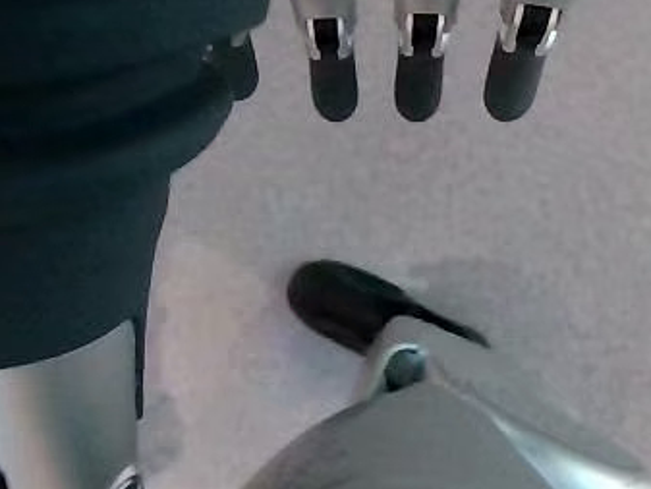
Of the surface at <524, 120> and the surface at <308, 29>, the one with the larger depth is the surface at <524, 120>.
From where the picture was taken, the surface at <389, 246> is about 59.4 centimeters away.
Going straight from the surface at <120, 296> to the surface at <389, 246> covers 51.4 centimeters.
Comparing the surface at <93, 28> with the surface at <120, 296>, the nearer to the camera is the surface at <93, 28>.
The image puts the surface at <223, 319> at a depth of 60.3 centimeters.
The surface at <29, 356> appears at a camera distance of 8.7 centimeters.
